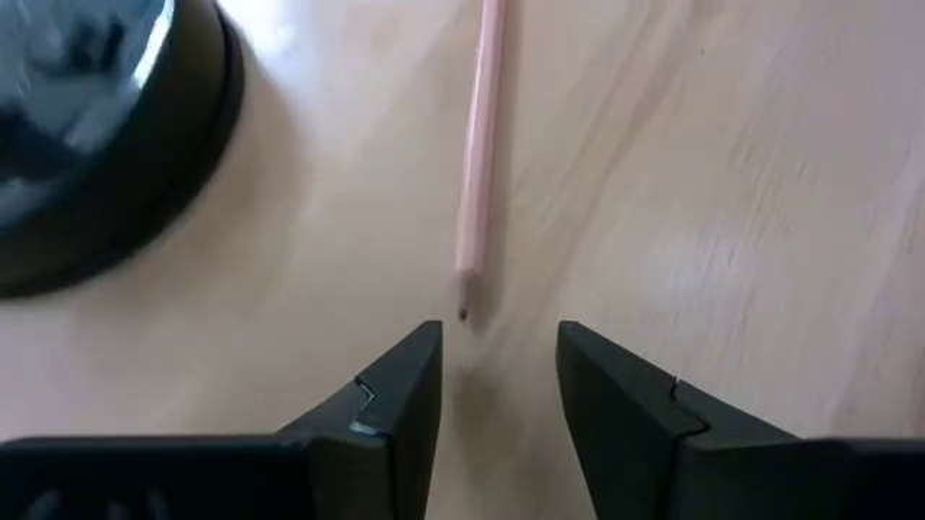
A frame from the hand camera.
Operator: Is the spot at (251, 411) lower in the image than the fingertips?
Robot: Yes.
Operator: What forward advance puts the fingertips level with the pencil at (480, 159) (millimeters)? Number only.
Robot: 30
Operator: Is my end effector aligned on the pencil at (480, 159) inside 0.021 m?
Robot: No.
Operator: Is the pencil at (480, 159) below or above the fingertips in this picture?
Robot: Above.
